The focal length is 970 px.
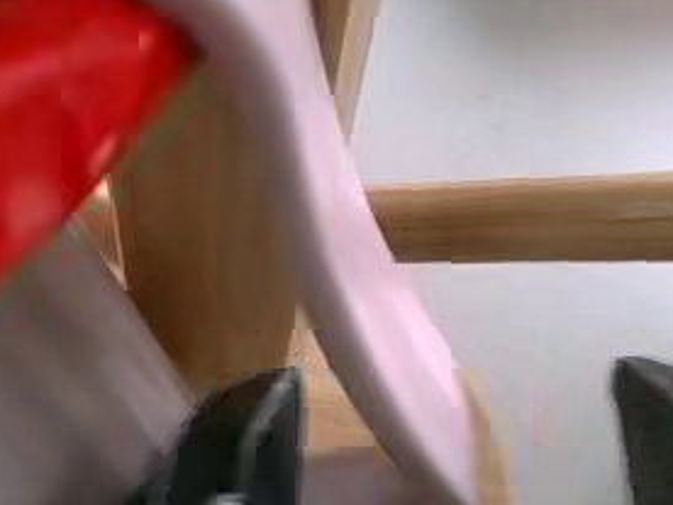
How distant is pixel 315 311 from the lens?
78 millimetres

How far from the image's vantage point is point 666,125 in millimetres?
291

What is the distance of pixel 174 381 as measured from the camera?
0.293ft

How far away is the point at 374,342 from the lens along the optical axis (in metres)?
0.080

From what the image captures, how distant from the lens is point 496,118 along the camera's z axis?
11.15 inches

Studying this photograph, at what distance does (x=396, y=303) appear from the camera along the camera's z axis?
0.086 m

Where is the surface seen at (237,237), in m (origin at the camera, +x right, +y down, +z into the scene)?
(-0.010, -0.001, 0.103)

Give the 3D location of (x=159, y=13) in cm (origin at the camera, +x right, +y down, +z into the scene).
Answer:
(-1.1, -1.5, 5.9)

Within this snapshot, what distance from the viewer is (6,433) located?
0.072 metres

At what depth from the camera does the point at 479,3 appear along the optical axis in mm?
305

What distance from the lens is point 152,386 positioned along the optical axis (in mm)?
85
